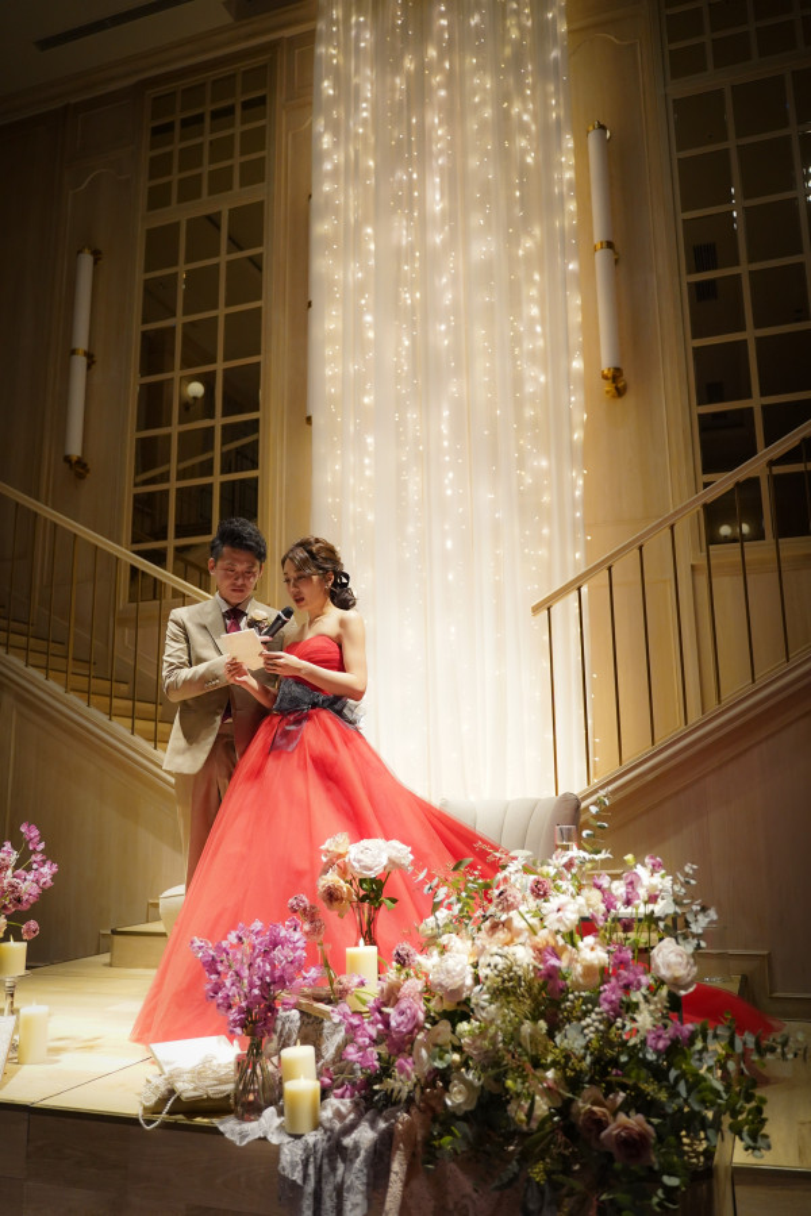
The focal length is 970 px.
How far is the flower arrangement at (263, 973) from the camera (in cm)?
181.5
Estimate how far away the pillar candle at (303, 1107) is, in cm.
172.1
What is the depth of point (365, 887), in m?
2.020
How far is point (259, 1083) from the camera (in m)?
1.872
